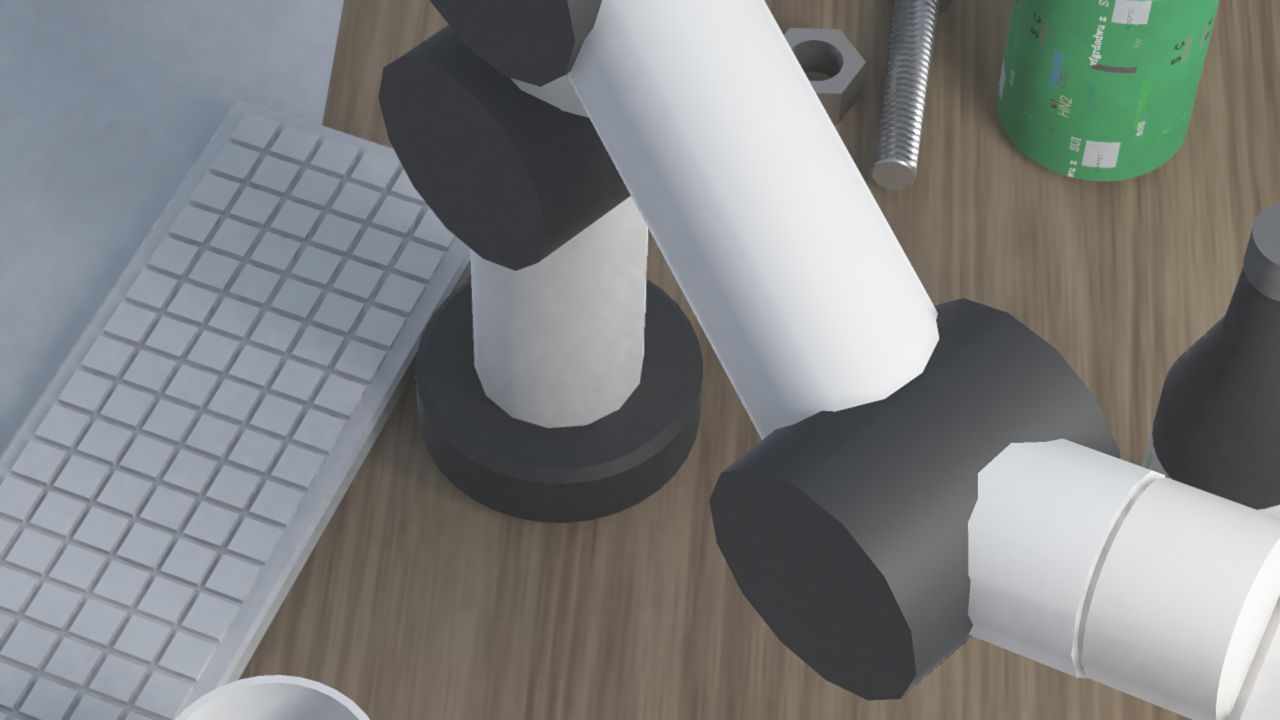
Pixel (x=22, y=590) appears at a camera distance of 1155 mm.
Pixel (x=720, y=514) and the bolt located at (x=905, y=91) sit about 414 mm from each other.
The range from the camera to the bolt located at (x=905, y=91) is 1311 mm.
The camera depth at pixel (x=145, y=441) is 1199 mm.
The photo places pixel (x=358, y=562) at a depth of 1186 mm.
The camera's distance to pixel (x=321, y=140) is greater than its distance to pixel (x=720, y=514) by 359 mm.
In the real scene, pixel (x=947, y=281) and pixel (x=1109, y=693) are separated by 208 mm, point to point.
